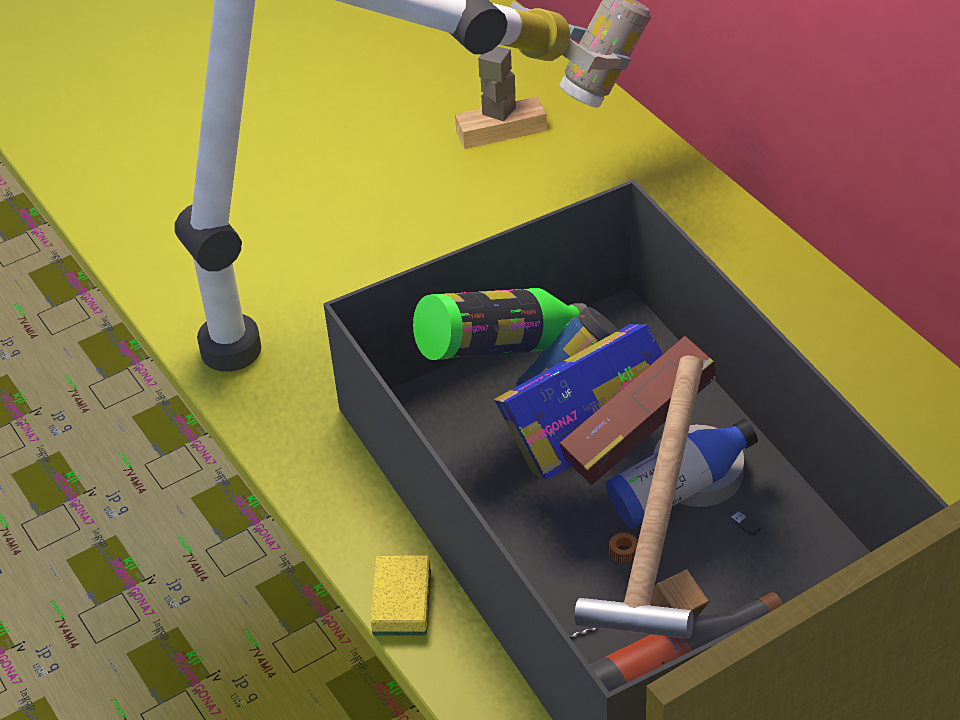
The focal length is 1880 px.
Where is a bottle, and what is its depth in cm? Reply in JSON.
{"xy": [489, 322], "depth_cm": 199.8}
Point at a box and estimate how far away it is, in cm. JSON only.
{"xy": [573, 394], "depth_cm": 196.7}
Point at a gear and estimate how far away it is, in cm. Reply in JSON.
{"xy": [621, 541], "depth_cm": 201.3}
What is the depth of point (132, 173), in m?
2.51
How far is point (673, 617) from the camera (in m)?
1.76
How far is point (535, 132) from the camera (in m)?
2.52
